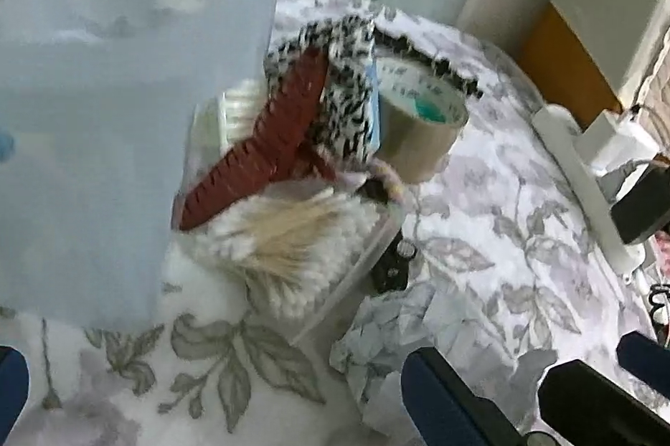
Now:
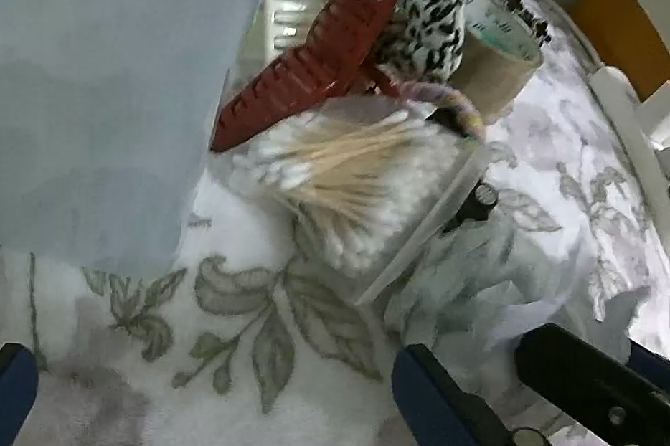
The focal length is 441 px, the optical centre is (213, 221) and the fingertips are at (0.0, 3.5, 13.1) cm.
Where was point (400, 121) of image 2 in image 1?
[326, 197]
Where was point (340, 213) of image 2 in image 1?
[278, 275]
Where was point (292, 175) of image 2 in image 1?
[240, 248]
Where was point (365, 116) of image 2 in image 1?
[298, 195]
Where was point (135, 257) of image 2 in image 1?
[123, 316]
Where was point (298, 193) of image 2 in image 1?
[245, 262]
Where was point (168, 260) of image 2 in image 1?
[149, 319]
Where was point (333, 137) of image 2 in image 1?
[272, 215]
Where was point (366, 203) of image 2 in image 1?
[297, 267]
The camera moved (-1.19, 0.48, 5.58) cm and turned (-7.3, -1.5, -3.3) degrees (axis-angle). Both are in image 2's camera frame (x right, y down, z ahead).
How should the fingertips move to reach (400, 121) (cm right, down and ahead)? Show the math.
Match in image 1: (326, 197)
Lens distortion: too large to triangulate
Depth ≈ 18.4 cm
Right of the camera ≈ 8.5 cm
Down from the camera ≈ -4.6 cm
From the fingertips = (right, down, depth) − fingertips = (8.5, -4.6, 18.4) − (0.0, 3.5, 13.1) = (8.5, -8.1, 5.3) cm
Between the fingers? no
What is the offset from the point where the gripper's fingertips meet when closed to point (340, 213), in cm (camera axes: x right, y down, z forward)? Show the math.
Match in image 1: (278, 275)
Lens distortion: small
Corrected for the turn = (278, 275) rotated by (7.3, 1.5, 3.3) degrees = (288, 223)
Disparity in x = 288 − 340 = -52 px
Pixels from centre = 288 − 213 = 75 px
Depth = (focal length × move right − pixels from centre × move ahead) ÷ disparity = (441 × (-1.19) − 75 × 5.58) ÷ (-52) = (-524.79 − 418.5) ÷ (-52) = -943.29 ÷ (-52) = 18.1 cm
Right of the camera ≈ 5.4 cm
Down from the camera ≈ -0.3 cm
From the fingertips = (right, down, depth) − fingertips = (5.4, -0.3, 18.1) − (0.0, 3.5, 13.1) = (5.4, -3.8, 5.0) cm
Between the fingers? no
